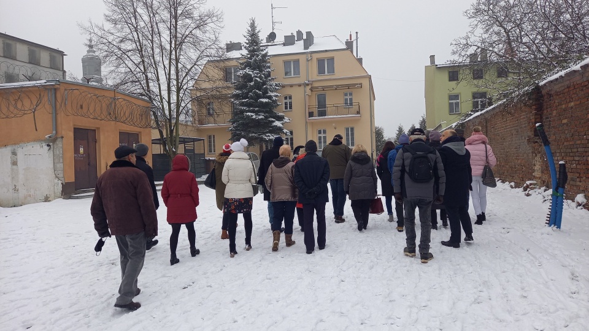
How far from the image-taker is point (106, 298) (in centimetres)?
450

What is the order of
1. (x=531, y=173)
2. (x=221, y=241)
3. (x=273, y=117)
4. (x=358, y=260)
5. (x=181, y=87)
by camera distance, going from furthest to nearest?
(x=273, y=117) > (x=181, y=87) > (x=531, y=173) > (x=221, y=241) > (x=358, y=260)

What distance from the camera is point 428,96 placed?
38.5 metres

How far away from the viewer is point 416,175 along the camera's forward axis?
4.98 metres

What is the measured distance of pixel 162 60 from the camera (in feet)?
62.5

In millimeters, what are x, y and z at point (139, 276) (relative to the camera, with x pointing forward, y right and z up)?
(5152, -2225, -1599)

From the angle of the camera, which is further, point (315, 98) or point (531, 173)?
point (315, 98)

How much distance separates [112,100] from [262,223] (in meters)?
9.99

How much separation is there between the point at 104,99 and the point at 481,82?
15.8m

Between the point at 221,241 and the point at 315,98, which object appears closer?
the point at 221,241

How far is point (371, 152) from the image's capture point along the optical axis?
32219mm

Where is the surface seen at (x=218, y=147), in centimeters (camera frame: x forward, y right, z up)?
(3528, -745, 178)

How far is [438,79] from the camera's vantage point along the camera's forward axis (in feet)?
114

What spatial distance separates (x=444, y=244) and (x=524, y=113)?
627 cm

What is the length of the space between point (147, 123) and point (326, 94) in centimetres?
2009

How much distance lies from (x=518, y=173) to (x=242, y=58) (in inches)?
991

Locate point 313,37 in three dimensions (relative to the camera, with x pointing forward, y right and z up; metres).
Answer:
(36.16, 1.89, 12.89)

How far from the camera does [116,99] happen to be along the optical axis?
1492 cm

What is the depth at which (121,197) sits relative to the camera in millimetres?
4031

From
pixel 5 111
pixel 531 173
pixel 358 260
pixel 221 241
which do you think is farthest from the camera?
pixel 5 111

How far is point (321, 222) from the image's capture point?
5992 mm

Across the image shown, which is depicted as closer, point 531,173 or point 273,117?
point 531,173

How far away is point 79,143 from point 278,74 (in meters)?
23.1
